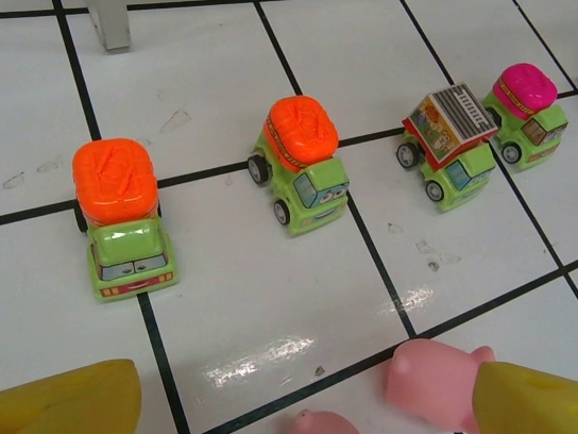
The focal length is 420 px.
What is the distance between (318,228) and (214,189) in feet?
0.161

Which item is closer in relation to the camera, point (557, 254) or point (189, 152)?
point (189, 152)

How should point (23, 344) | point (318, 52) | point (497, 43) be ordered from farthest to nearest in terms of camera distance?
1. point (497, 43)
2. point (318, 52)
3. point (23, 344)

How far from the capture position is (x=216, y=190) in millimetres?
185

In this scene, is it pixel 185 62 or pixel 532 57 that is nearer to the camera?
pixel 185 62

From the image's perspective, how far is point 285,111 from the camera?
0.550ft

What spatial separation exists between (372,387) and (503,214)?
120mm

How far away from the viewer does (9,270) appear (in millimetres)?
152

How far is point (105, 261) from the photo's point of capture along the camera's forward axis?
13.7 cm

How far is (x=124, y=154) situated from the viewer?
14.3cm

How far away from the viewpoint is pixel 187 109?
19.9 centimetres

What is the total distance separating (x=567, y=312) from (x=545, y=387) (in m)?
0.162

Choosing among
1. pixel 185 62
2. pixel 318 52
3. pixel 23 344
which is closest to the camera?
pixel 23 344

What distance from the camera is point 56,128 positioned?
0.588 feet

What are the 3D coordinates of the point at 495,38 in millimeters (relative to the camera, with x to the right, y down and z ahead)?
(140, -121, 282)

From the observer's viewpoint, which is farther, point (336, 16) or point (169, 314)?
point (336, 16)

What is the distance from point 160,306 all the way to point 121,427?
0.249 ft

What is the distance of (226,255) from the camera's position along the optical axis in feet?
0.573

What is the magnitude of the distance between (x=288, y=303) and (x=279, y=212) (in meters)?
0.039

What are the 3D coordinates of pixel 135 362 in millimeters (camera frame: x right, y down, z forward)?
(-55, 52, 150)

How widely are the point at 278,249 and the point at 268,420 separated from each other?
6.7cm

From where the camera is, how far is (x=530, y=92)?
0.216m

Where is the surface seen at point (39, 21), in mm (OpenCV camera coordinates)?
(-115, -90, 198)
